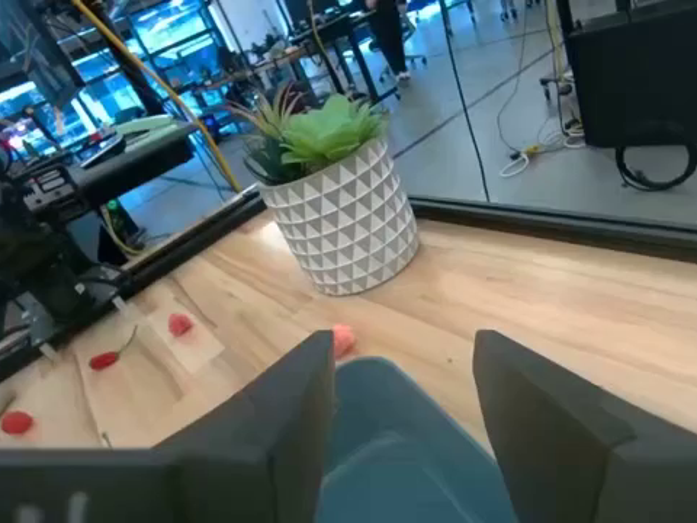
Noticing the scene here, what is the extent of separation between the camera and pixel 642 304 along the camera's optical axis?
0.995ft

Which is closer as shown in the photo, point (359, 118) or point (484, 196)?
point (359, 118)

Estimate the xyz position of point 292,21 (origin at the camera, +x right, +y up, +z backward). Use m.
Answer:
(-0.469, 2.036, -4.010)

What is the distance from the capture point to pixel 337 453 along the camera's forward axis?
0.953 ft

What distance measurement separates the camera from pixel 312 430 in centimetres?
8.0

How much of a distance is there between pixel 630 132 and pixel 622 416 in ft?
7.85

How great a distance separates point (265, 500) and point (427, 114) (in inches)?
150.01

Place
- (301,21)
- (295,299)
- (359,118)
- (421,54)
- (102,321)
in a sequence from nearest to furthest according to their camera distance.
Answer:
(359,118) < (295,299) < (102,321) < (301,21) < (421,54)

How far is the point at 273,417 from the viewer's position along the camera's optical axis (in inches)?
2.57

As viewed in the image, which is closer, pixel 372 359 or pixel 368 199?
pixel 372 359

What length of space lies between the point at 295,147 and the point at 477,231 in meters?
0.19

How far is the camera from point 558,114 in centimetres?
271.4

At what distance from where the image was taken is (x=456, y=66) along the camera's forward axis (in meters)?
4.43

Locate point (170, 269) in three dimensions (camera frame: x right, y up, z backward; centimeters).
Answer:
(-27.4, -1.2, -73.9)

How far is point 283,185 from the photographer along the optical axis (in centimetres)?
41.5

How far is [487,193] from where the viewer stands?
2.27m

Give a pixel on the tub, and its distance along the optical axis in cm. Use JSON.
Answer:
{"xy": [392, 438], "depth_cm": 28.9}

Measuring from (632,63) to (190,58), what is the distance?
3387 millimetres
